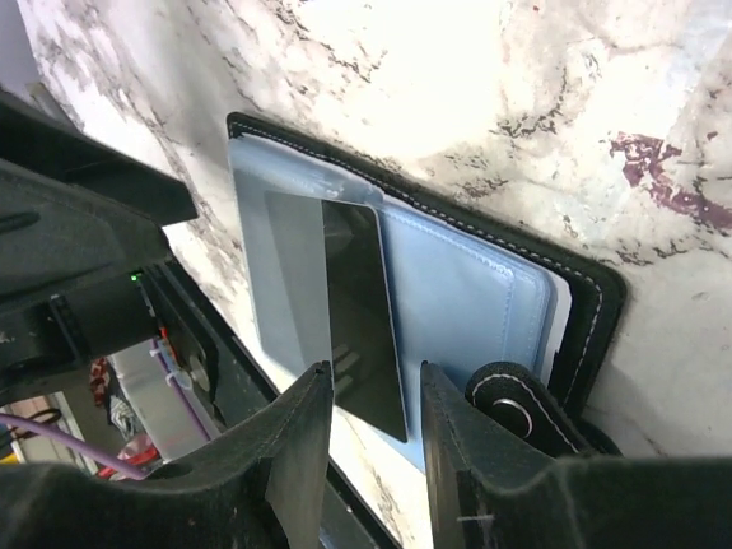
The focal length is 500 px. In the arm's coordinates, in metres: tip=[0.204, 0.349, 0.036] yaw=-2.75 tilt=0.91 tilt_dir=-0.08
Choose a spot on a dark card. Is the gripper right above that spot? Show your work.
Dark card: at (366, 319)
Spot straight below the gripper: (398, 362)
Offset right in the image: about -0.013 m
Offset up in the image: about 0.010 m
Image right, in the arm's axes = (cos(yaw), sin(yaw)) = (cos(-2.75), sin(-2.75)) = (-0.924, -0.382)
Image up, in the arm's axes = (-sin(yaw), cos(yaw)) = (0.382, -0.924)
Move = offset right * image right + offset up * image up = -0.013 * (-0.924, -0.382) + 0.010 * (0.382, -0.924) = (0.016, -0.004) m
Target = tip + move = (0.204, 0.349) + (0.016, -0.004) = (0.220, 0.345) m
Distance to move = sqrt(0.016^2 + (-0.004)^2) = 0.016 m
Lined up (within 0.02 m)? 0.016 < 0.02, so yes
